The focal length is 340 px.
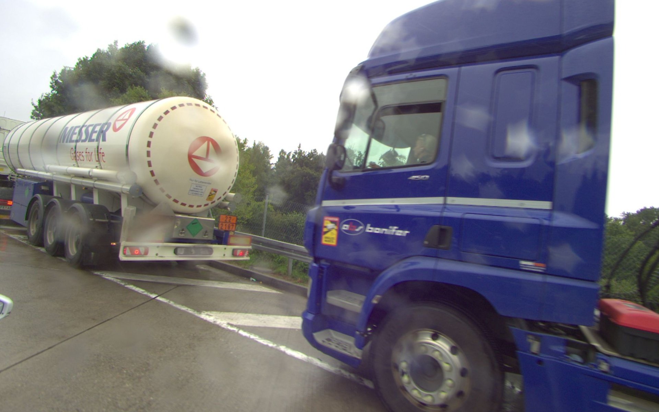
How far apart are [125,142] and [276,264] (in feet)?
14.1

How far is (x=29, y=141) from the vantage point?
30.1 feet

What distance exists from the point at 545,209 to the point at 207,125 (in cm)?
548

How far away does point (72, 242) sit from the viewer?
20.6 feet

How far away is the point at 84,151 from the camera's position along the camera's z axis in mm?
6653

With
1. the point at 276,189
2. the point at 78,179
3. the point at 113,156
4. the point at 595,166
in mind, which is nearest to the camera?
the point at 595,166

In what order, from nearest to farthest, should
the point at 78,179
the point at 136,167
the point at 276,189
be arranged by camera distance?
the point at 136,167 < the point at 78,179 < the point at 276,189

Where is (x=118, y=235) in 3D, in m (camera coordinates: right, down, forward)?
(-3.18, 0.29, 5.07)

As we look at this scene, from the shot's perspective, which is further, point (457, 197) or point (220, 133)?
point (220, 133)

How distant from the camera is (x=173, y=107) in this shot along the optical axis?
5701 mm

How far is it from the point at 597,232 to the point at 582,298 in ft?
1.31

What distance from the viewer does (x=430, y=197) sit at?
8.42 feet

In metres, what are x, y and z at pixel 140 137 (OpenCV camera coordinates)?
(-3.09, -1.21, 5.48)

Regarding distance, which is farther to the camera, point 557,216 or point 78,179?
point 78,179

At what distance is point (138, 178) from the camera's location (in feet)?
18.3

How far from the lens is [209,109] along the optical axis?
6.18 meters

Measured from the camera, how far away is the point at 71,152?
7.18 meters

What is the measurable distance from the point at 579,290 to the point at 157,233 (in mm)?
5359

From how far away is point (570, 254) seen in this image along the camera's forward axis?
2139 millimetres

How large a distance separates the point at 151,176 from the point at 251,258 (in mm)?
3855

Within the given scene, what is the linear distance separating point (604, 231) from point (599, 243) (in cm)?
8

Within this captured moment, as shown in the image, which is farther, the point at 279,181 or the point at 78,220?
the point at 279,181

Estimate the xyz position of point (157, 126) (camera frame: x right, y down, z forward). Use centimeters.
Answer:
(-281, -139, 549)
